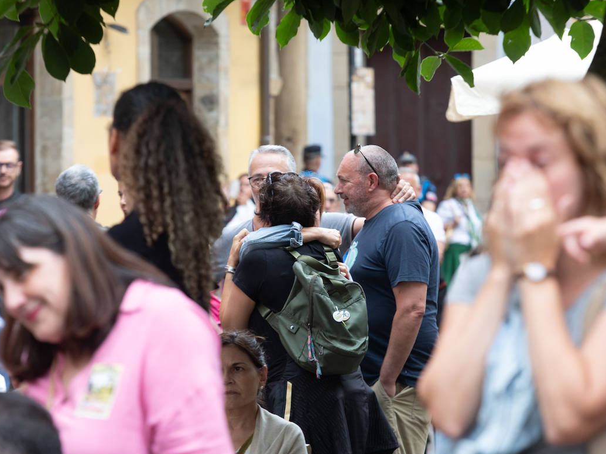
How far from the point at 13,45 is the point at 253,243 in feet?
6.43

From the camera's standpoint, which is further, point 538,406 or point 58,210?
point 58,210

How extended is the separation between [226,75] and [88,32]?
79.7 ft

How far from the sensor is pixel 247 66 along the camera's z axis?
31.1 meters

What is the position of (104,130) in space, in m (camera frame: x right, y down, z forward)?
(-2.64, -1.29, 27.78)

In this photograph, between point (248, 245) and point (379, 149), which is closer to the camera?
point (248, 245)

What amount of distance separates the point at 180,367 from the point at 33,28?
3.06 metres

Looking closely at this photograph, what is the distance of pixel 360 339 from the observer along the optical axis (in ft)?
28.0

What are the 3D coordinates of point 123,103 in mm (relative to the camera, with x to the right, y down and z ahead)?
(-448, -308, 5217)

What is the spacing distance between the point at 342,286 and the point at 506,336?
4865 mm

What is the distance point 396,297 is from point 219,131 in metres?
21.2

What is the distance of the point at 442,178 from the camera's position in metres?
35.5

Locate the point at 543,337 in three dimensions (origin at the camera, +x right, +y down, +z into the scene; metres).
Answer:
(0.40, 0.18, 3.49)

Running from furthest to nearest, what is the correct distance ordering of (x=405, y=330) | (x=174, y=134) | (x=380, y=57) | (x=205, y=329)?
(x=380, y=57)
(x=405, y=330)
(x=174, y=134)
(x=205, y=329)

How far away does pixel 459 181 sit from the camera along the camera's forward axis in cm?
2539

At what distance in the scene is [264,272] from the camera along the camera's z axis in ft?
27.6

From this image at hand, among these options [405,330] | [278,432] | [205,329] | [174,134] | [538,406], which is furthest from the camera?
[405,330]

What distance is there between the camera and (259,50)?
3097 centimetres

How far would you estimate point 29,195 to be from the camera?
4.44 m

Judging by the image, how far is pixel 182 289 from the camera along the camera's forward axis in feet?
16.4

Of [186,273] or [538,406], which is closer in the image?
[538,406]

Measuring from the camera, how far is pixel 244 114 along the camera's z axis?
31.2 meters

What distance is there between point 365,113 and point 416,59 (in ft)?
86.5
